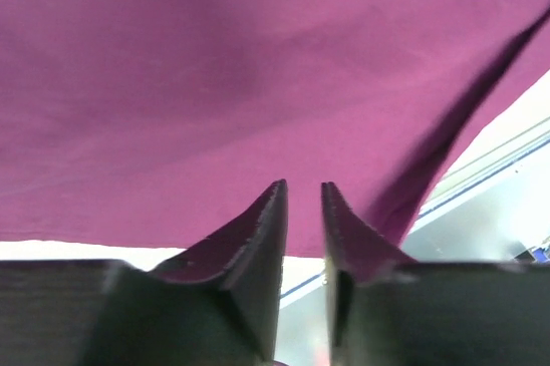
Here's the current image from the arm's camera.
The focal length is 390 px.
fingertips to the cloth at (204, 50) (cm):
7.0
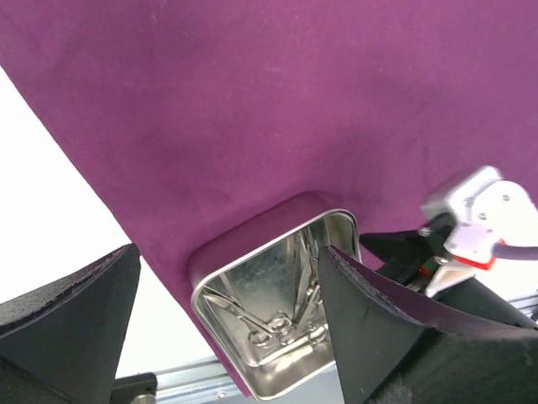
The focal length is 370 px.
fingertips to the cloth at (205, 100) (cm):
14.5
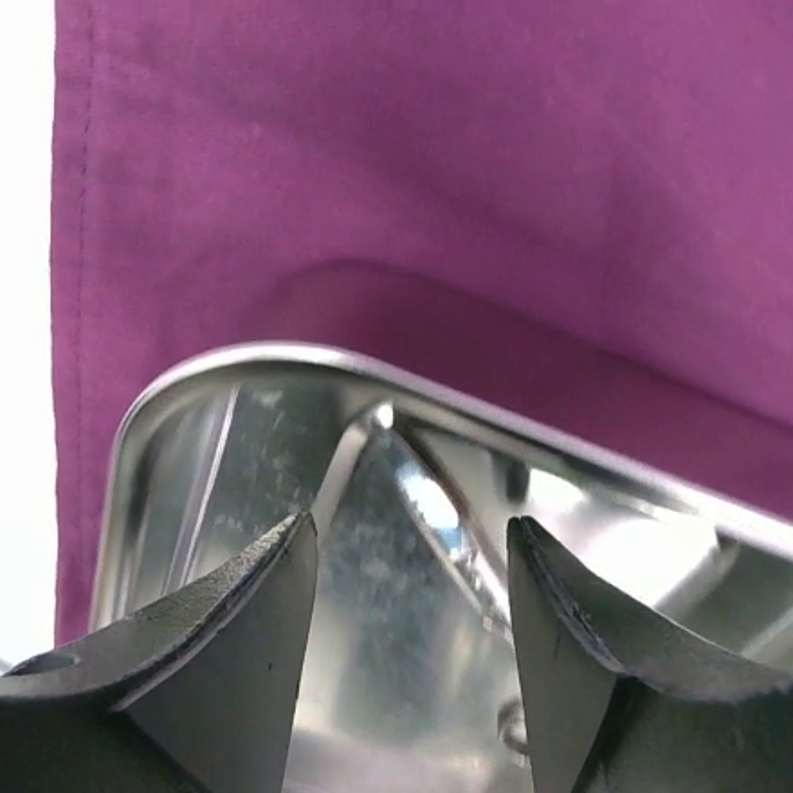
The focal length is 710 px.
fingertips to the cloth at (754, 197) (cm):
8.7
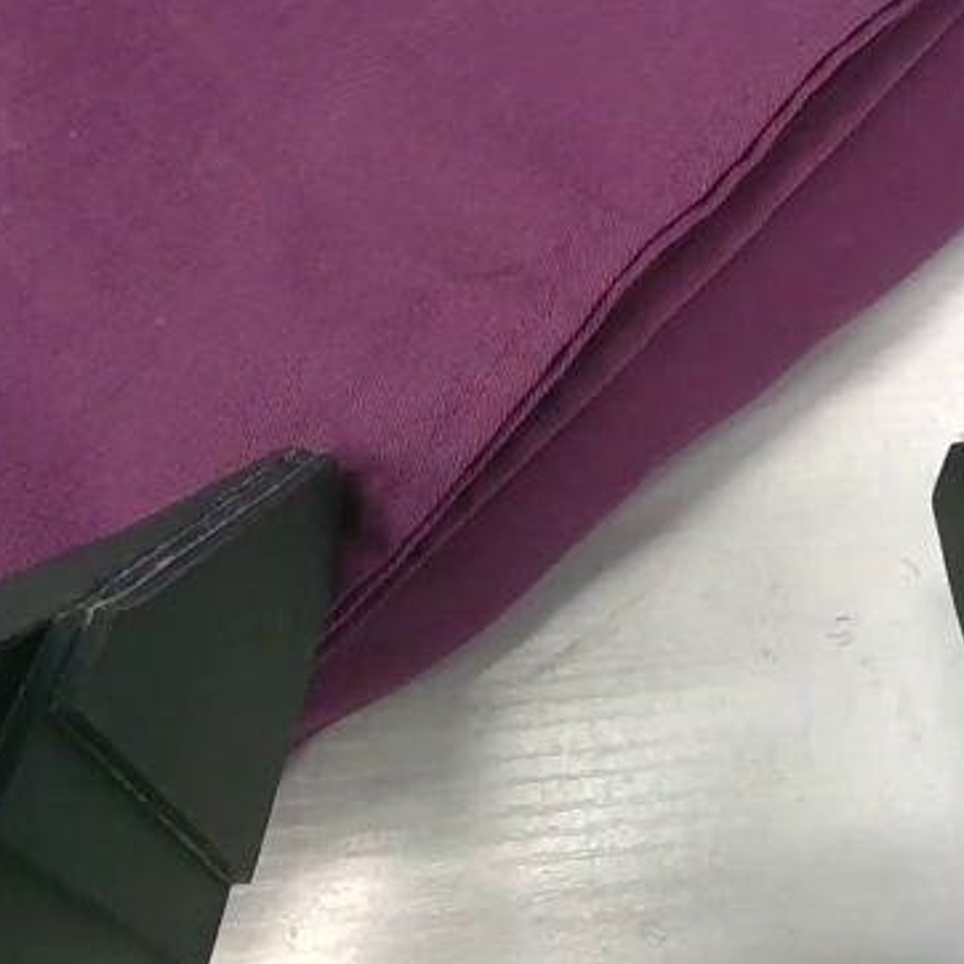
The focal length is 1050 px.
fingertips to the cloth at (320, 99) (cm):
8.8
